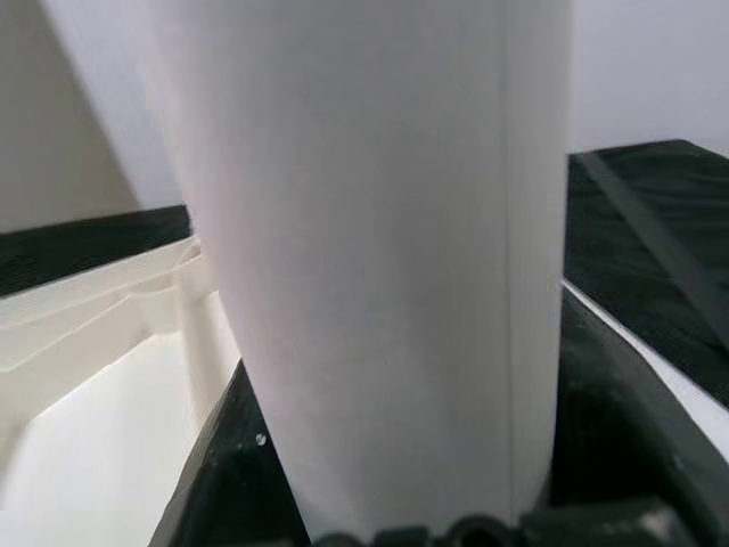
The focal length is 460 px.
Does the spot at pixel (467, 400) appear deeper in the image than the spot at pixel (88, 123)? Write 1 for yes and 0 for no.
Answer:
0
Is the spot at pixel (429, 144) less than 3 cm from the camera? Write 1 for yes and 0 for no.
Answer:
0
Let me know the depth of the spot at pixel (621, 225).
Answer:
Maybe 38.2 cm.
